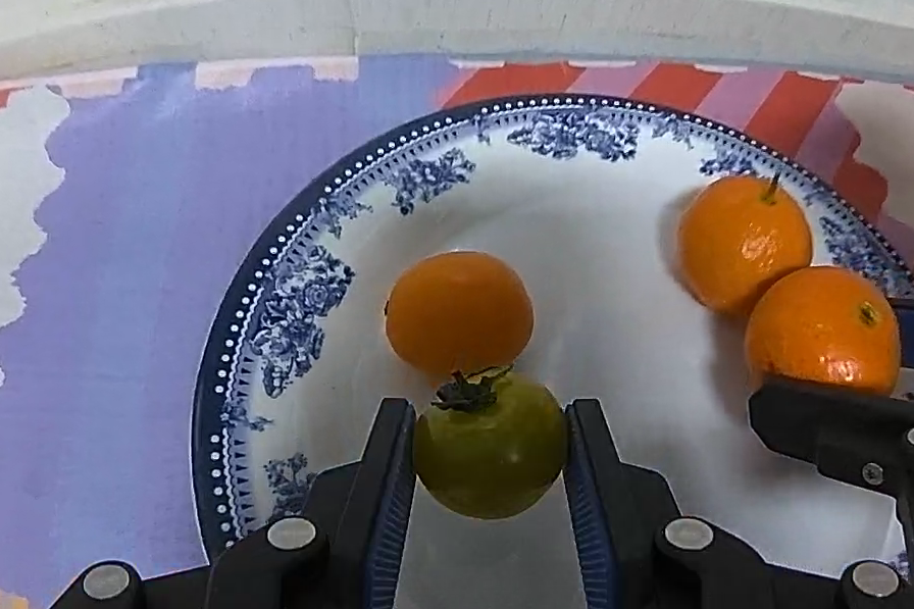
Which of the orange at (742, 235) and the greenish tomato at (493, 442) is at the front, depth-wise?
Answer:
the greenish tomato
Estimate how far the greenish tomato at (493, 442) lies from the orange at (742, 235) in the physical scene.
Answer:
0.092 m
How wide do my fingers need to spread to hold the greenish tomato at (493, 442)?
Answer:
0.025 m
